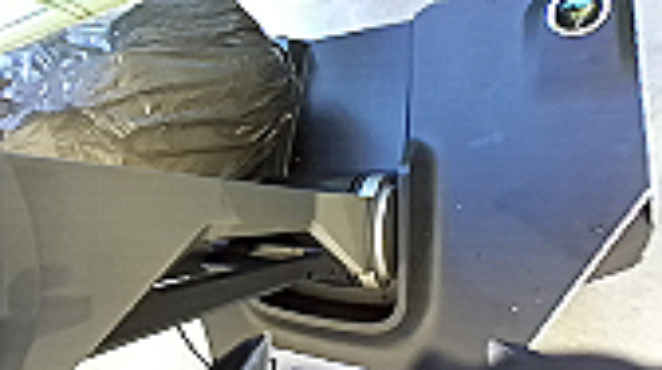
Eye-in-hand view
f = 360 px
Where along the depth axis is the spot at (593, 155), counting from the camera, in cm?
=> About 34.7 centimetres.
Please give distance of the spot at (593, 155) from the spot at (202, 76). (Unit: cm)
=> About 38.6 centimetres.
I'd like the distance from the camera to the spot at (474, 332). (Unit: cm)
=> About 35.7 centimetres.
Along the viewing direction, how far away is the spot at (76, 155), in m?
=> About 0.311 metres.
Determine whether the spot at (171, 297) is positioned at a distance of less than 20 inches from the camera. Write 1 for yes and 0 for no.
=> 1
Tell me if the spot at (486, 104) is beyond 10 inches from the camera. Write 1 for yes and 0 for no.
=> 1
